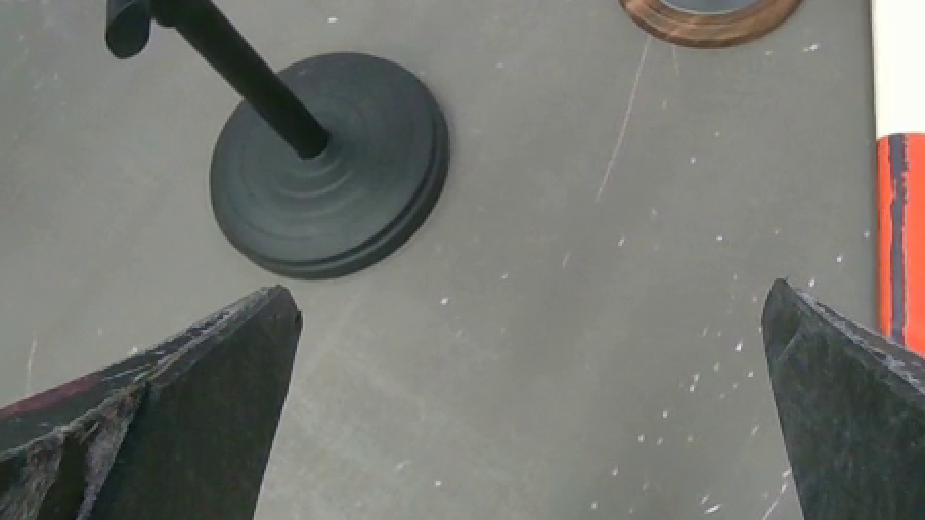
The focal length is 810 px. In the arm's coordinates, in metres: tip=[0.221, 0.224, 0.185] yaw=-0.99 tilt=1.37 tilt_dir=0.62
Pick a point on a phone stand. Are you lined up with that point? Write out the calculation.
Phone stand: pixel (316, 179)
Going straight down, the gripper lands at: (613, 465)
Gap right in the image ≈ -0.125 m
Gap up in the image ≈ 0.120 m
Image right, in the arm's axes = (cos(yaw), sin(yaw)) = (cos(-0.99), sin(-0.99)) = (0.549, -0.836)
Image up, in the arm's axes = (-sin(yaw), cos(yaw)) = (0.836, 0.549)
Move = gap right × image right + gap up × image up = -0.125 × (0.549, -0.836) + 0.120 × (0.836, 0.549) = (0.032, 0.170) m
Goal = tip + move = (0.221, 0.224) + (0.032, 0.170) = (0.253, 0.394) m
Length of the move = √(0.032² + 0.170²) = 0.173 m
Lined up (within 0.02 m)? 0.173 ≥ 0.02, so no
